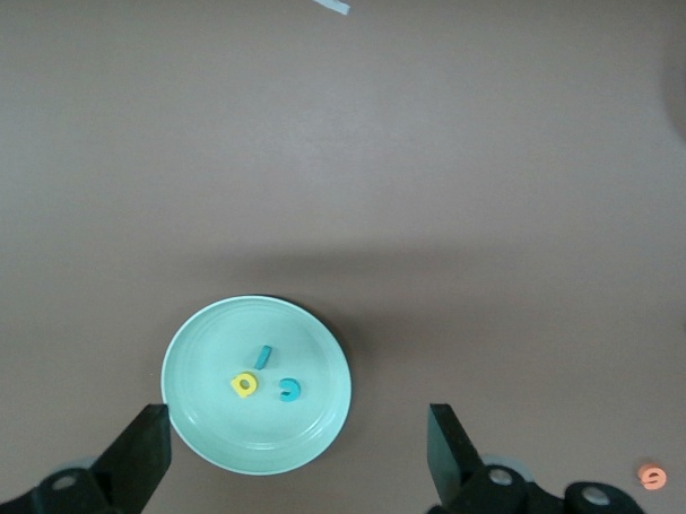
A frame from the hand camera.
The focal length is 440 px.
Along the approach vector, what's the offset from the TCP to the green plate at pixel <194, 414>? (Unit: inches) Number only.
11.8
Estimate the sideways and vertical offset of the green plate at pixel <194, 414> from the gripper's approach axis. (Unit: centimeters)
left 13.5, down 14.6
